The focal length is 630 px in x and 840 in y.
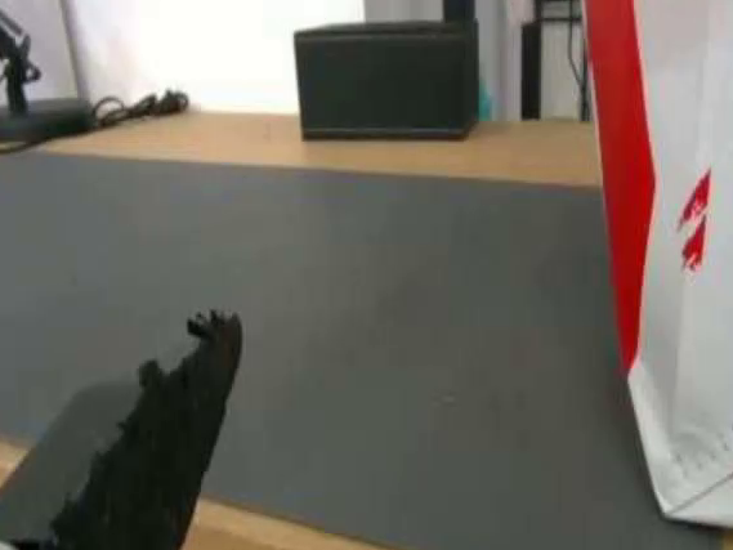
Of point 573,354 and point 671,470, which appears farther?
point 573,354

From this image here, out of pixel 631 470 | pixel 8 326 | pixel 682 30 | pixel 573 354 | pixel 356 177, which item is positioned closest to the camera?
pixel 682 30

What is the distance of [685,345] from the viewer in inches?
8.18

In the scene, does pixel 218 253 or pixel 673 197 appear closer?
pixel 673 197

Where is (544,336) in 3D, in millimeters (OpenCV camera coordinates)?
(104, 27, 363)

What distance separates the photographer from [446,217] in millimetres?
538

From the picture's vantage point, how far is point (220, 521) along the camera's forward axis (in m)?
0.28

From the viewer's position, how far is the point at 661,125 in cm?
20.2

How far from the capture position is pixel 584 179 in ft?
1.95

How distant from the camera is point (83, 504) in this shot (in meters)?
0.08

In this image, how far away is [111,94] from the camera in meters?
1.16

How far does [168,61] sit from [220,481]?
890mm

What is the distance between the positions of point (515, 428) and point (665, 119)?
0.448ft

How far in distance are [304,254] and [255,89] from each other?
569mm

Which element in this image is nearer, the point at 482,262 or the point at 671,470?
the point at 671,470

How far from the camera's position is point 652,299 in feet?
0.73

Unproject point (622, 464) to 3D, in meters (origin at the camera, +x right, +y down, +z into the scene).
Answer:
(0.113, 0.063, 0.265)

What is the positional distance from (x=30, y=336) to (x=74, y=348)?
0.04 metres

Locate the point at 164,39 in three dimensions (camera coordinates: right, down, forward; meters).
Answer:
(-0.315, -0.276, 1.079)

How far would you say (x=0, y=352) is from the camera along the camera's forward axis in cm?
42.2

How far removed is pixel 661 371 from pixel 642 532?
2.01 inches

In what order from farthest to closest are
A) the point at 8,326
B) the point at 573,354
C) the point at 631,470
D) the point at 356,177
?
the point at 356,177, the point at 8,326, the point at 573,354, the point at 631,470

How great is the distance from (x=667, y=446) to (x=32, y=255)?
0.50 m
